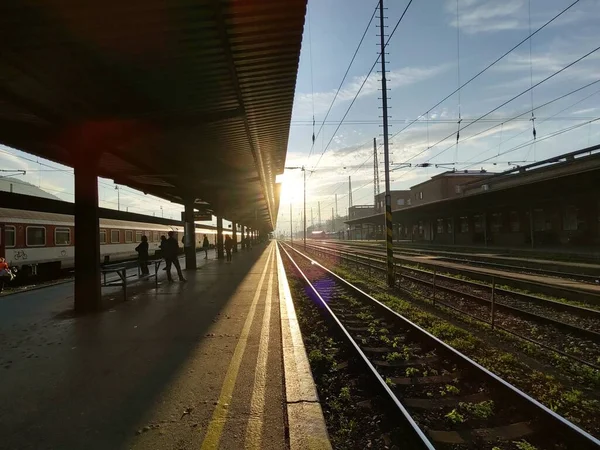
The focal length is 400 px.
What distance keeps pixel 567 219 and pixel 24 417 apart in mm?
28412

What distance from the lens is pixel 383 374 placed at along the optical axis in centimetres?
533

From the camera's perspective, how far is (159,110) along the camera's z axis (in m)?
8.27

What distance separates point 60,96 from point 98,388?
524 cm

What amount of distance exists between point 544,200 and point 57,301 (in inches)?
1055

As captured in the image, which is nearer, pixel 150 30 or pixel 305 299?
pixel 150 30

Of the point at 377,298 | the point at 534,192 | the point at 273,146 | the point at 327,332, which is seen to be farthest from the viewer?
the point at 534,192

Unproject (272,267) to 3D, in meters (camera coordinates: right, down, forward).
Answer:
(-1.43, 2.20, 20.91)

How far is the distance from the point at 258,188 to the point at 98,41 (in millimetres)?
18925

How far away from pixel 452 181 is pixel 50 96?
5845 cm

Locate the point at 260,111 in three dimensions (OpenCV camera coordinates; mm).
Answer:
(-921, -2647, 9398)

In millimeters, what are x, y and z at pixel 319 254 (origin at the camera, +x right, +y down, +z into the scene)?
(1749, 2646, 36156)

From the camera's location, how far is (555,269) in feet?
51.7

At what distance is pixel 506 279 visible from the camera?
8.41 metres

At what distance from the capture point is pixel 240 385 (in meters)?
4.35

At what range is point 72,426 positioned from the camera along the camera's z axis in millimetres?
3424

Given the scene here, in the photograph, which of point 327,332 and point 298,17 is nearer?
point 298,17

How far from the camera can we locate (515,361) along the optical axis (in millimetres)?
5676

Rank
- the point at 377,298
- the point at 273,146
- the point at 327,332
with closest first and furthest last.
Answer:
the point at 327,332 → the point at 377,298 → the point at 273,146

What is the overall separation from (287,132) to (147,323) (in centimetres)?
703

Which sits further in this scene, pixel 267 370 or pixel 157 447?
pixel 267 370

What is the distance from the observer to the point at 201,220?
32.2m

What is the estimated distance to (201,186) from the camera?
1877 cm
